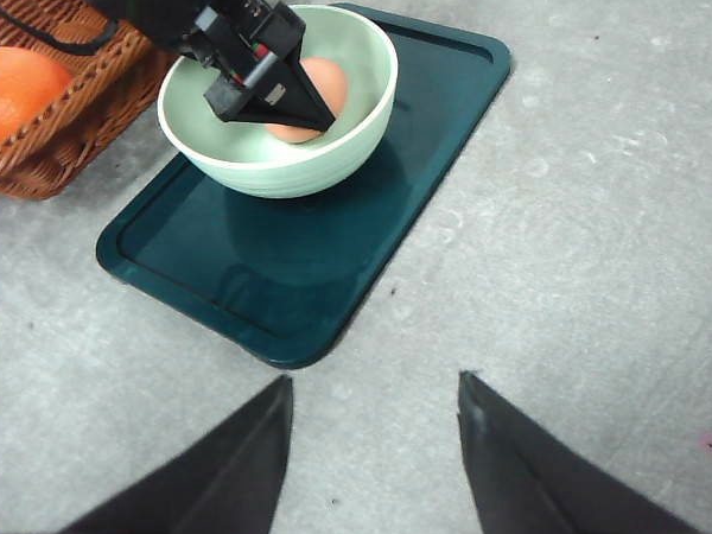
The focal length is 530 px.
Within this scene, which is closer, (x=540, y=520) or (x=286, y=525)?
(x=540, y=520)

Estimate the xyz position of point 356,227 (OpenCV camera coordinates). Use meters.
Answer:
(0.000, -0.023, 0.308)

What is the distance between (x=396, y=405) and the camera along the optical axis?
25.5 cm

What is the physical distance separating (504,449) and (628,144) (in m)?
0.284

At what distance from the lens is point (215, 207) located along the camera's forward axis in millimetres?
332

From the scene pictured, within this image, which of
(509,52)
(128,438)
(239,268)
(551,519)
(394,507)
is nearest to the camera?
(551,519)

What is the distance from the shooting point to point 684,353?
24.8 cm

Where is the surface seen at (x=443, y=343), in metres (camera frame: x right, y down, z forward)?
(0.044, 0.038, 0.268)

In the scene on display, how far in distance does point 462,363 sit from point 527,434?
0.560ft

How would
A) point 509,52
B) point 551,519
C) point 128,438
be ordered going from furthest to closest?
point 509,52, point 128,438, point 551,519

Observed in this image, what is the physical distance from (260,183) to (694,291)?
22.3 centimetres

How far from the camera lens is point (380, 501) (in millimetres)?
235

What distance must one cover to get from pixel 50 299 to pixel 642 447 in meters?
0.318

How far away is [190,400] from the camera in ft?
0.890

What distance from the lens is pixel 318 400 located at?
0.262m

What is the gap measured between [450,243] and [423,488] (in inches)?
5.04

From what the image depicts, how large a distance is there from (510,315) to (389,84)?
0.441 ft

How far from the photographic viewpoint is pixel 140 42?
0.335m

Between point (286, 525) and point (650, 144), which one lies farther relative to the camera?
point (650, 144)

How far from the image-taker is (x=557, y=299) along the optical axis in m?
0.271

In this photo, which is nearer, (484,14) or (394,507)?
(394,507)

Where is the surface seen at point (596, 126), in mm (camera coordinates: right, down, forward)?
(148, -86, 326)

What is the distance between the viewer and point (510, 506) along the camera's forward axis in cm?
8.8
